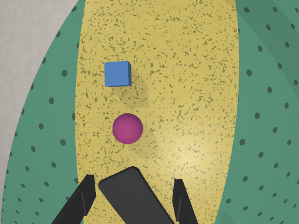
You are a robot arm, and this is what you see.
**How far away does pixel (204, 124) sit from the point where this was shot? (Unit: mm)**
241 millimeters

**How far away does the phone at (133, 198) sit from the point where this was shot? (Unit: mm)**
246 millimeters

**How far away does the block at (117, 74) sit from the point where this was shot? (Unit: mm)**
207 millimeters

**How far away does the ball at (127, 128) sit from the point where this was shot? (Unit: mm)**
204 millimeters

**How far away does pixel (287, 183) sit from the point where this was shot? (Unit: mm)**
249 millimeters

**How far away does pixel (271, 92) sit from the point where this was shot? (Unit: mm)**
234 millimeters

